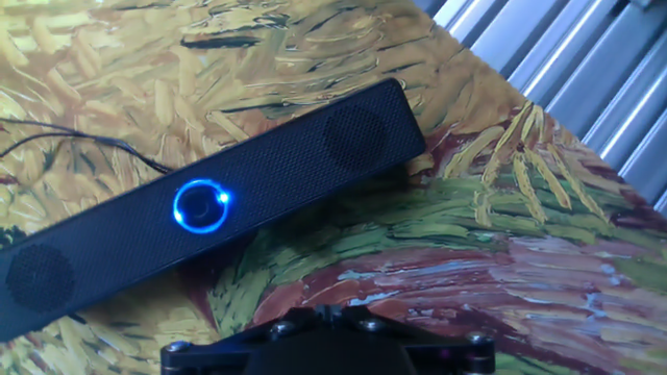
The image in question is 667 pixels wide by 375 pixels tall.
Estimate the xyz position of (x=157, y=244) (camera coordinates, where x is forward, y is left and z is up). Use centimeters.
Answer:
(31.5, 11.9, -4.1)

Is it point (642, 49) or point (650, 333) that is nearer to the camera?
point (650, 333)

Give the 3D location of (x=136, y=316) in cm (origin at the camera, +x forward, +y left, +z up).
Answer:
(36.5, 15.5, -10.3)

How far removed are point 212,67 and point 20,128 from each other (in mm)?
158

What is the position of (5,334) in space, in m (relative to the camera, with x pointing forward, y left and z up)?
(0.312, 0.219, -0.101)

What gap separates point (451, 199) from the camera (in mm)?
377

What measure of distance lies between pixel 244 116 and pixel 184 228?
0.359 feet

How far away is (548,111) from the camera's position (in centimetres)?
38.8

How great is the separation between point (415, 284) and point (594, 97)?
8.44 inches

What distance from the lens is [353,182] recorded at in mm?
322

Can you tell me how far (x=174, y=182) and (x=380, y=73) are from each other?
0.602 feet

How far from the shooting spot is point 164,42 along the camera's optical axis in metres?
0.383

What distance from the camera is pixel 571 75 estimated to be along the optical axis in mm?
392

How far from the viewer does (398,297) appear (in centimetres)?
37.0

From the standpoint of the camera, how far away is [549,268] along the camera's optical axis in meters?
0.375

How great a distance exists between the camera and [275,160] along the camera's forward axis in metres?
0.320

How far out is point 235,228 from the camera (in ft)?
1.044

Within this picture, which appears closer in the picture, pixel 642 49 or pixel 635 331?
pixel 635 331

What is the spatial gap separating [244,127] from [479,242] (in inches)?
8.25

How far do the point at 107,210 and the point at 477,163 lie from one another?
27.6 cm
